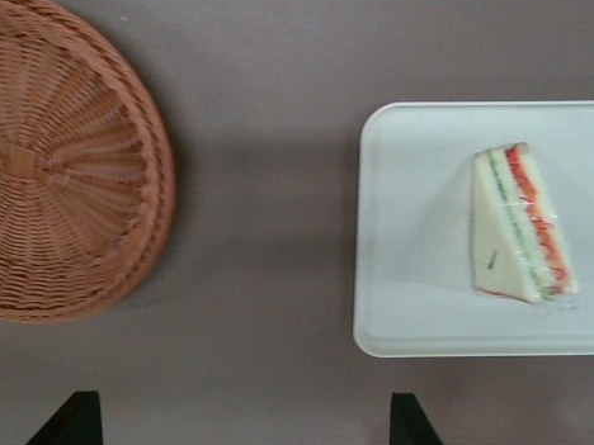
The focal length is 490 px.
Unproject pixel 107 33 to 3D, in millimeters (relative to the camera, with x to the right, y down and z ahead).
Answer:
(-165, -164, 427)

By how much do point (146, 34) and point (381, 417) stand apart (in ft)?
1.546

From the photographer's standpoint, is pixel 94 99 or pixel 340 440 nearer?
pixel 94 99

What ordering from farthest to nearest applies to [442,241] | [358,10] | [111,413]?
[111,413] > [442,241] > [358,10]

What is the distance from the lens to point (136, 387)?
549 millimetres

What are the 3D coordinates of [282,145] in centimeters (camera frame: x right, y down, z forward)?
(-1.4, -7.2, 46.1)

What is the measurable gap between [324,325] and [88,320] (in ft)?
0.833

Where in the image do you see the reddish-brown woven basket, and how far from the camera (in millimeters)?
(18, 159), 452 millimeters

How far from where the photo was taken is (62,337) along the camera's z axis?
528 mm

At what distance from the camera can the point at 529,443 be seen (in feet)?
1.891

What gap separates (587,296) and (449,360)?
0.510ft

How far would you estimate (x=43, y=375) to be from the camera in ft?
1.784

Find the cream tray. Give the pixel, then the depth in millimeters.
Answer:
(423, 249), 494 millimeters

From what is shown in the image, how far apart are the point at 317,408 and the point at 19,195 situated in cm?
38.8

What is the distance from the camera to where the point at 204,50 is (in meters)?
0.433

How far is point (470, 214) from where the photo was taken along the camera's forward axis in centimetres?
48.3

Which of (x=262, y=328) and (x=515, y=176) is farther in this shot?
(x=262, y=328)

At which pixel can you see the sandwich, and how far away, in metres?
(523, 226), 0.420 metres

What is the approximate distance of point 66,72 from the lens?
425 millimetres

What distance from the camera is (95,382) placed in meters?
0.547
